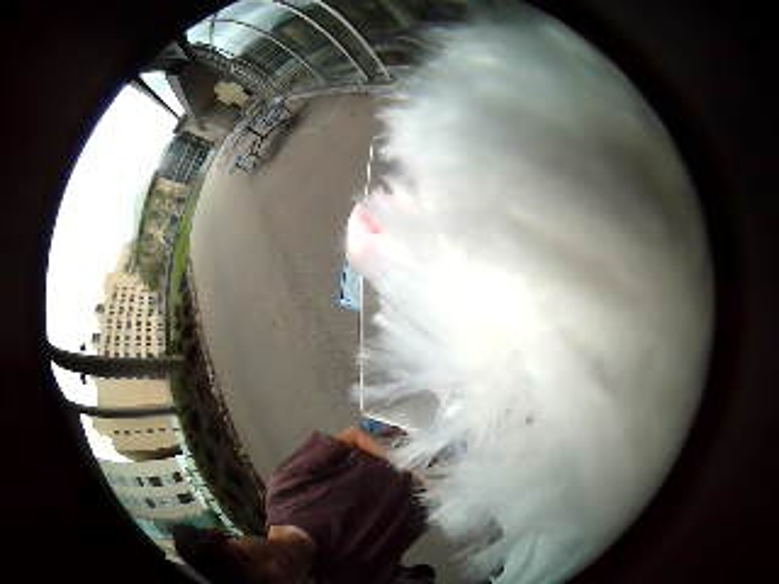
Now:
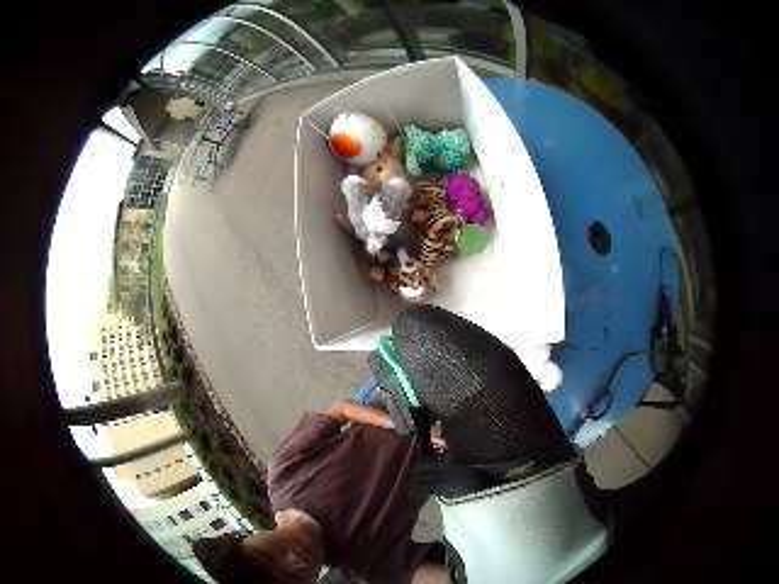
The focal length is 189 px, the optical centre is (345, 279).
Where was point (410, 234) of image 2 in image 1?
moved
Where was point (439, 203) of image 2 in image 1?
moved
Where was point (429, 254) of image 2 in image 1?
moved
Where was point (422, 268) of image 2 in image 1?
moved
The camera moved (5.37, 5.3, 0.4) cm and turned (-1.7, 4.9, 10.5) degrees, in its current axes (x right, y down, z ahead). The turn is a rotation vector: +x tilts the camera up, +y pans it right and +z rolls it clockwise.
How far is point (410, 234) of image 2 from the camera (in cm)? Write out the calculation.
Match in image 1: it moved, so can't triangulate
Estimated depth ≈ 30.8 cm
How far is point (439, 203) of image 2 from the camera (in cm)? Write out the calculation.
Match in image 1: it moved, so can't triangulate
Estimated depth ≈ 28.5 cm
